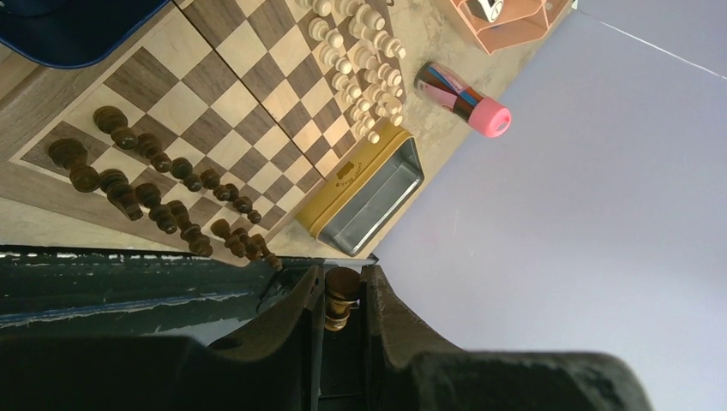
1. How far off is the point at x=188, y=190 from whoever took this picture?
11.7 in
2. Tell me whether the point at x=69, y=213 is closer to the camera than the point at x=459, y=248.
yes
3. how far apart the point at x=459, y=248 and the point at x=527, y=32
18.8 in
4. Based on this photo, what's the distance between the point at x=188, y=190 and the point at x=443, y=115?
18.6 in
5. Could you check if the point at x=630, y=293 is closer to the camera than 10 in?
no
